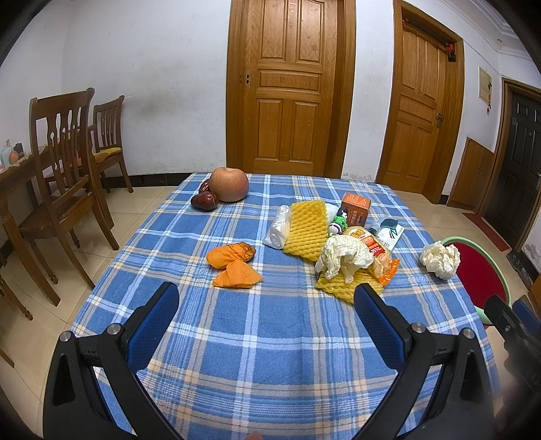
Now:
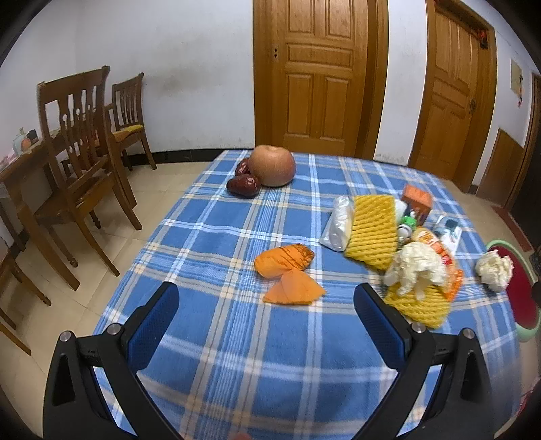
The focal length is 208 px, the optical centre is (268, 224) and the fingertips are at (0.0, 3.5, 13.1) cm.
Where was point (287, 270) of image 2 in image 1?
[231, 261]
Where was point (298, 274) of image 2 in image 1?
[240, 263]
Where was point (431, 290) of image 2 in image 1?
[361, 274]
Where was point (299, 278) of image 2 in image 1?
[240, 266]
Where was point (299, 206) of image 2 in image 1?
[250, 216]
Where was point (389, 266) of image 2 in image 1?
[319, 257]
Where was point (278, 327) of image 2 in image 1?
[223, 305]
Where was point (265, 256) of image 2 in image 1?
[214, 251]
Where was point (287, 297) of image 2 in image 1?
[230, 280]
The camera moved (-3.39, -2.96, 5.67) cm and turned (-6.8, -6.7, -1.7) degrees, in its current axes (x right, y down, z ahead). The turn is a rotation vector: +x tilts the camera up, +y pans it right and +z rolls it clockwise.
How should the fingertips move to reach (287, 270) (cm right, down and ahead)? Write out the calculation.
In image 1: (231, 261)
Lens distortion: small
With the camera's turn undone = (231, 261) rotated by (6.8, 6.7, 1.7) degrees = (255, 235)
Shift in y = 235 - 270 = -35 px
Pixels from centre = 235 - 224 = 11 px
Depth = (focal length * move down - pixels from centre * move ahead) / shift = (208 * (-2.96) - 11 * 5.67) / (-35) = (-615.68 - 62.37) / (-35) = -678.05 / (-35) = 19.4 cm
Right of the camera = (x - centre x) * depth / focal length = (287 - 268) * 19.4 / 208 = 1.8 cm
Down from the camera = (y - centre y) * depth / focal length = (270 - 224) * 19.4 / 208 = 4.3 cm
Offset = (right, down, depth) - fingertips = (1.8, 4.3, 19.4) - (0.0, 3.5, 13.1) = (1.8, 0.8, 6.3) cm
Between the fingers? no
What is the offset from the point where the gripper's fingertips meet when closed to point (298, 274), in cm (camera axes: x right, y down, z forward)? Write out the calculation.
In image 1: (240, 263)
Lens distortion: small
With the camera's turn undone = (240, 263) rotated by (6.8, 6.7, 1.7) degrees = (264, 237)
Shift in y = 237 - 274 = -37 px
Pixels from centre = 237 - 224 = 13 px
Depth = (focal length * move down - pixels from centre * move ahead) / shift = (208 * (-2.96) - 13 * 5.67) / (-37) = (-615.68 - 73.71) / (-37) = -689.39 / (-37) = 18.6 cm
Right of the camera ≈ 2.8 cm
Down from the camera ≈ 4.6 cm
Offset = (right, down, depth) - fingertips = (2.8, 4.6, 18.6) - (0.0, 3.5, 13.1) = (2.8, 1.1, 5.5) cm
Between the fingers? no
